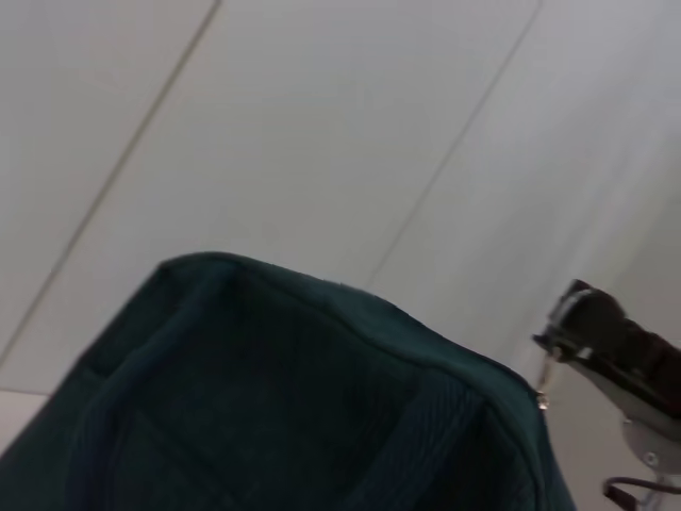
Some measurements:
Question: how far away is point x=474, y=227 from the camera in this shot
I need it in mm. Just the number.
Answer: 864

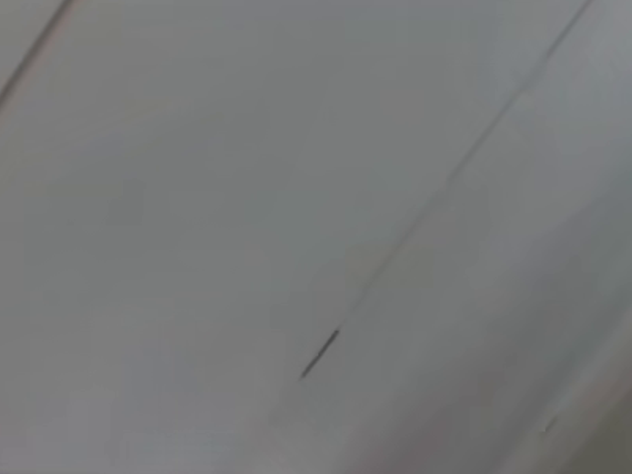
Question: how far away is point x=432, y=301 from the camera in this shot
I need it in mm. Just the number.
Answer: 776

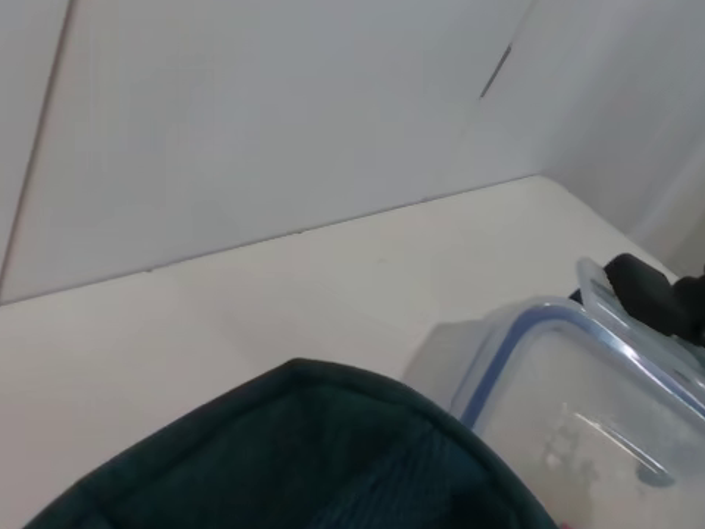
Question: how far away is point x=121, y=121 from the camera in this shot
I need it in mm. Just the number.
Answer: 437

